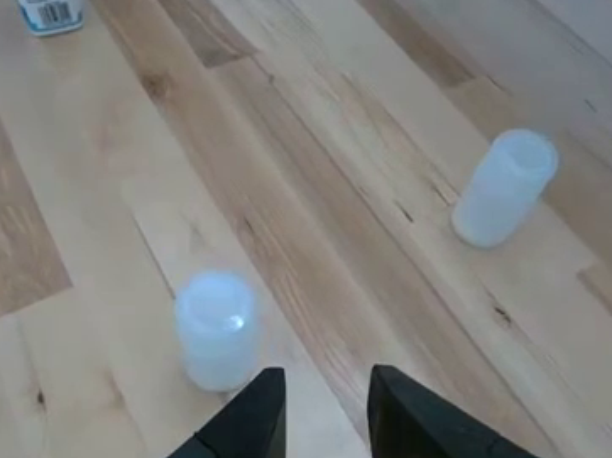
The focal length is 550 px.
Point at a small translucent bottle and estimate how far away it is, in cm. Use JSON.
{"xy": [215, 310], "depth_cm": 21.4}
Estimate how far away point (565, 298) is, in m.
0.299
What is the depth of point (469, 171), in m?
0.338
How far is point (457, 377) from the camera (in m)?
0.273
